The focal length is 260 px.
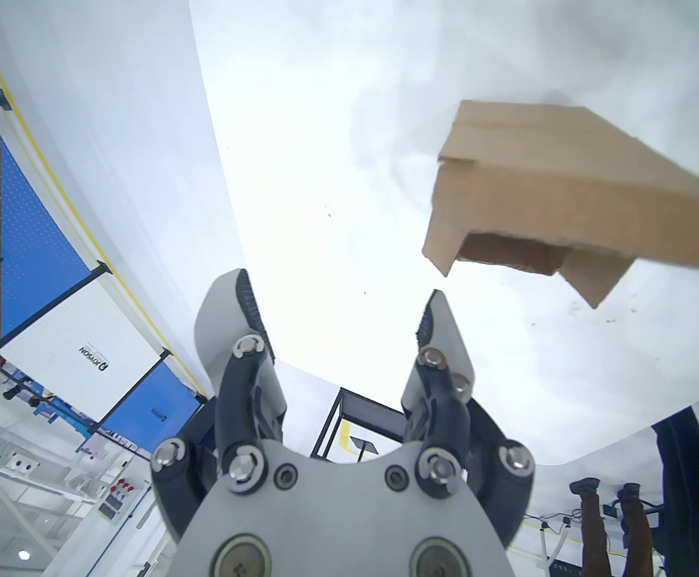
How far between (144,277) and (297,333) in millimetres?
2321

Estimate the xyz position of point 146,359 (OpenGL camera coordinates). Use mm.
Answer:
(-2141, -711, -2797)

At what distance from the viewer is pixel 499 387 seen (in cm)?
35.6

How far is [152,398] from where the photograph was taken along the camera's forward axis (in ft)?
10.110

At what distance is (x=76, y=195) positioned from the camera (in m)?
1.784

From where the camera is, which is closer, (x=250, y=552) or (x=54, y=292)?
(x=250, y=552)

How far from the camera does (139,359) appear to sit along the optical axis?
272.7 cm

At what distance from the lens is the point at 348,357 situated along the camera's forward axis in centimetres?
45.9

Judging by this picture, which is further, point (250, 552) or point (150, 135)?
point (150, 135)

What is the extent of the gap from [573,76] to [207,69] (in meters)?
0.294

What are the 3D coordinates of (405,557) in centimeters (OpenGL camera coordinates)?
(1.2, -4.8, -4.5)

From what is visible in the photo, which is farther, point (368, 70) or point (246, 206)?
point (246, 206)

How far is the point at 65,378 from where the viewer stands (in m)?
2.115

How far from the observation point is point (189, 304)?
84.12 inches

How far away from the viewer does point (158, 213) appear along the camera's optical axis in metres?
1.529

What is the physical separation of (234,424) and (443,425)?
57mm

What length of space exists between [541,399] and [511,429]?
103mm
